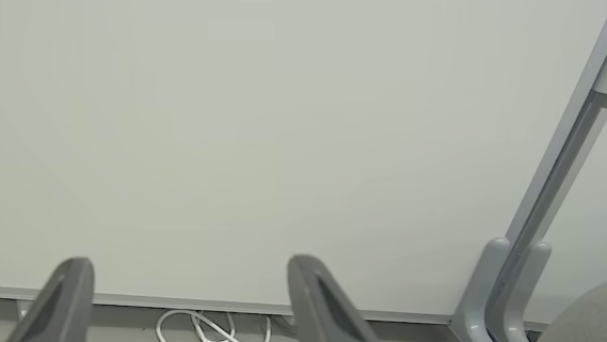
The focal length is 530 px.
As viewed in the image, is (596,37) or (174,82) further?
(596,37)

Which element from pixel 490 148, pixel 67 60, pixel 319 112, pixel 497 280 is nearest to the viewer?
pixel 67 60

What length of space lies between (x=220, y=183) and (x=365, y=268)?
0.291 metres

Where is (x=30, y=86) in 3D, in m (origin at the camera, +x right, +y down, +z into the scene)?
(-0.343, -0.111, 0.626)

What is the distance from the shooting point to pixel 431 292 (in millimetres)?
931

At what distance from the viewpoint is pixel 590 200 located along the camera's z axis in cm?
92.7

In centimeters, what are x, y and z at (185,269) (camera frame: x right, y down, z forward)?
(-18.3, 15.3, 78.9)

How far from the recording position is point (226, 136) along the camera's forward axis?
72.2 cm

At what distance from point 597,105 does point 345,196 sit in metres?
0.387

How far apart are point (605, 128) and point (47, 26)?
2.645 ft

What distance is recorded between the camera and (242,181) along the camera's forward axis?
755mm

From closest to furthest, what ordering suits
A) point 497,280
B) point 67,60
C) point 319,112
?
point 67,60 < point 319,112 < point 497,280

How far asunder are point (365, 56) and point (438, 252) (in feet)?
1.179

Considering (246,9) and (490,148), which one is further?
(490,148)

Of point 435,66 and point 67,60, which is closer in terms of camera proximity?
point 67,60

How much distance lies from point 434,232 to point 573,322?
0.826 feet

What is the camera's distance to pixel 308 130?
2.464 feet

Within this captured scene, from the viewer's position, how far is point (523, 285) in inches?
37.87

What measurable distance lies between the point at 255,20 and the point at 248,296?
0.425m

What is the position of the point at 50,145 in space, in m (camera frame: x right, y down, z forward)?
(-0.336, -0.037, 0.660)

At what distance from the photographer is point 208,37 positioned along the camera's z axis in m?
0.666

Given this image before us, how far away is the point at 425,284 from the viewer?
3.023 feet

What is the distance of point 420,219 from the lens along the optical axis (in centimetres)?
86.1
